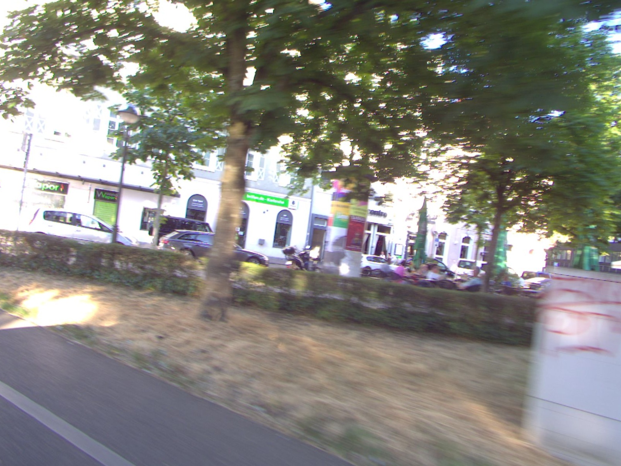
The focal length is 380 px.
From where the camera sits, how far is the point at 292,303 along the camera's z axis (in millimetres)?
6926

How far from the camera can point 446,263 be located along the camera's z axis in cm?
3457

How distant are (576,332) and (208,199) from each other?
2497 cm

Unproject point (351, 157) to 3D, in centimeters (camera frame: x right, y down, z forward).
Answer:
(84, -148, 786)

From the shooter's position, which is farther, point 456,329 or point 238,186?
point 456,329

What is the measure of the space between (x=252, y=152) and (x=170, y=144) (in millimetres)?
8774

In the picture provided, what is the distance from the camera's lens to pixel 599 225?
39.1ft

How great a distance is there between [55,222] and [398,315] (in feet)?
44.0

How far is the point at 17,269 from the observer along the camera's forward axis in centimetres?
825

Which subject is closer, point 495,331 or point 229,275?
point 229,275

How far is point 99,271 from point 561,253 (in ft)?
240

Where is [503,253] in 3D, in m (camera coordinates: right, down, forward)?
(9.01, 0.93, 17.52)

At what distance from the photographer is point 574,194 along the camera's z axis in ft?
31.9

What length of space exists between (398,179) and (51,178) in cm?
2262

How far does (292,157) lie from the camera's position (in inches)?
345

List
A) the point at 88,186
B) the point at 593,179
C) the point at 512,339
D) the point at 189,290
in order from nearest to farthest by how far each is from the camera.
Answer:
1. the point at 512,339
2. the point at 189,290
3. the point at 593,179
4. the point at 88,186

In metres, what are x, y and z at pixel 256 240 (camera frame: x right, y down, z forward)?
(-3.82, 0.50, 27.56)

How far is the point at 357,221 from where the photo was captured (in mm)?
12844

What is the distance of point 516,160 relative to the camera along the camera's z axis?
4698mm

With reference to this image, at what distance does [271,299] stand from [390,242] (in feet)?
86.5

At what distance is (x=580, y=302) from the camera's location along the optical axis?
111 inches

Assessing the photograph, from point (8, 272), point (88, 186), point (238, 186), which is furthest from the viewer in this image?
point (88, 186)
